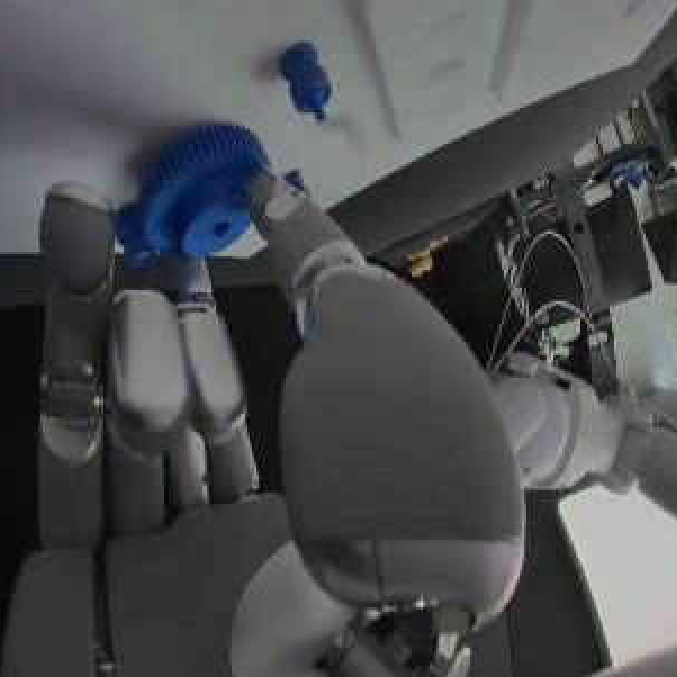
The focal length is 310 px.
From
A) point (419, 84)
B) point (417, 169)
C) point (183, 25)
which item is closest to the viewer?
point (183, 25)

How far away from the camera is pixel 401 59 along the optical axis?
99mm

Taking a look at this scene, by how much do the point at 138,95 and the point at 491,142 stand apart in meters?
0.293

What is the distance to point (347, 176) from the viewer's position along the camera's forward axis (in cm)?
20.5

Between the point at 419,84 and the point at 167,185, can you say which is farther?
the point at 419,84

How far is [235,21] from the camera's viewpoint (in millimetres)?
60

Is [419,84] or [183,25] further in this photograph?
[419,84]

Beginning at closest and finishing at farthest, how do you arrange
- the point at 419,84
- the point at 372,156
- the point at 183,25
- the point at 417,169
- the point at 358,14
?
the point at 183,25 → the point at 358,14 → the point at 419,84 → the point at 372,156 → the point at 417,169

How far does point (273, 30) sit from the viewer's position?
69 mm

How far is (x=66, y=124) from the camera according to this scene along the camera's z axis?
55 mm

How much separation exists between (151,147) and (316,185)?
4.90 inches

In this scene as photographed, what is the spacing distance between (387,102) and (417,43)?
3.9cm

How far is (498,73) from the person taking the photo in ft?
0.438

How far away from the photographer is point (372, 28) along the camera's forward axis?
0.256 feet

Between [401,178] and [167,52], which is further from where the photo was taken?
[401,178]

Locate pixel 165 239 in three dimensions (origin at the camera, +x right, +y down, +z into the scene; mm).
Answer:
(-73, -35, 112)

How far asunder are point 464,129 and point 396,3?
0.153 meters

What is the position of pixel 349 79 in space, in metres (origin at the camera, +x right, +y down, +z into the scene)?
(0.009, -0.083, 0.106)

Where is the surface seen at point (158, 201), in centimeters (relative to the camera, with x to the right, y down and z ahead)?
(-6.6, -4.2, 9.5)

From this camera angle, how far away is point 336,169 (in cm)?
18.5

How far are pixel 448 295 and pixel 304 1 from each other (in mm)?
2647

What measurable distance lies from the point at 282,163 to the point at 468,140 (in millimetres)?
174

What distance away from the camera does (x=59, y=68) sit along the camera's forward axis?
0.040 m
